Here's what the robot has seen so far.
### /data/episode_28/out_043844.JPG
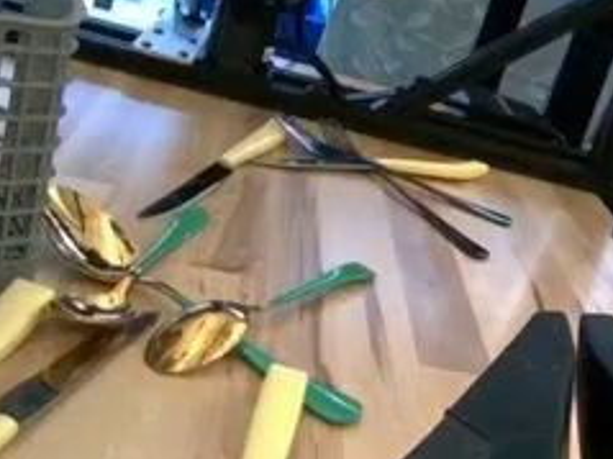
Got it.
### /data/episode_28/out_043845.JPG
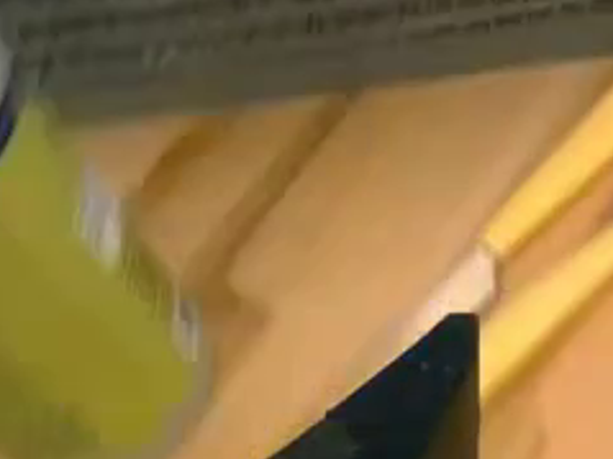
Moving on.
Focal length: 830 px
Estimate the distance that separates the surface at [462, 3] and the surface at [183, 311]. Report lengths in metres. The real-world distance between the surface at [462, 3] and the surface at [183, 311] is approximately 0.151 metres.
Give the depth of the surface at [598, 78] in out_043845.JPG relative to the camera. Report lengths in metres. From the lens, the surface at [598, 78] in out_043845.JPG is about 0.305 metres away.
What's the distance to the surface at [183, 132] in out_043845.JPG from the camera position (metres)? The camera's distance to the surface at [183, 132] in out_043845.JPG comes out to 0.357 metres.
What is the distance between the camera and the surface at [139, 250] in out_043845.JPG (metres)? The estimated depth of the surface at [139, 250] in out_043845.JPG from the camera is 0.238 metres.
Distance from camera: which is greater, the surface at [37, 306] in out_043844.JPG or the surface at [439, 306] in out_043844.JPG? Of the pair the surface at [37, 306] in out_043844.JPG and the surface at [439, 306] in out_043844.JPG, the one farther out is the surface at [439, 306] in out_043844.JPG.
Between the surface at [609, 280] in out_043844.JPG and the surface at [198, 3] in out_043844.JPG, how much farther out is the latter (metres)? The surface at [198, 3] in out_043844.JPG sits deeper in the scene than the surface at [609, 280] in out_043844.JPG, by 0.213 metres.
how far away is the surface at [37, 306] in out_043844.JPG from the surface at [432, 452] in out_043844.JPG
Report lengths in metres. Going straight from the surface at [432, 452] in out_043844.JPG to the surface at [37, 306] in out_043844.JPG covers 0.354 metres.
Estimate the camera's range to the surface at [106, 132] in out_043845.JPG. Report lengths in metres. The surface at [106, 132] in out_043845.JPG lies at roughly 0.372 metres from the camera.
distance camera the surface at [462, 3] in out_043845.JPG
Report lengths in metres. The distance between the lens and the surface at [462, 3] in out_043845.JPG is 0.305 metres.
